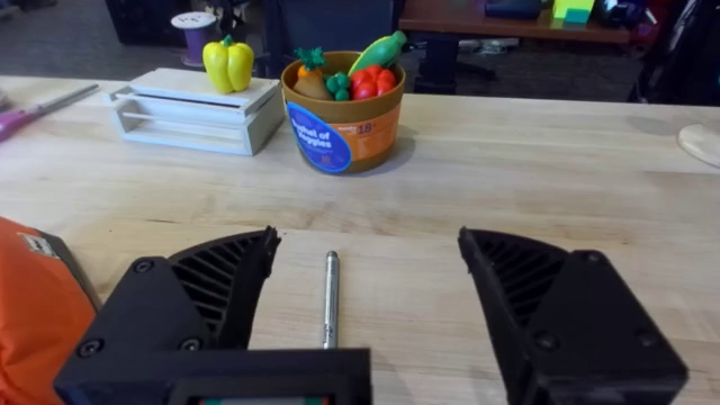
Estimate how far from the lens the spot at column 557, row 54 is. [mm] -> 2810 millimeters
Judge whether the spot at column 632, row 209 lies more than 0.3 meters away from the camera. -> Yes
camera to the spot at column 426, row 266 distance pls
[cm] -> 37.1 centimeters
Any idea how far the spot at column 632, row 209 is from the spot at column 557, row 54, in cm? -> 277.7 centimeters
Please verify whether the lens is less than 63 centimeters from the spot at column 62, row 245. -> Yes
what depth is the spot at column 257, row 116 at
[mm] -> 498 millimeters
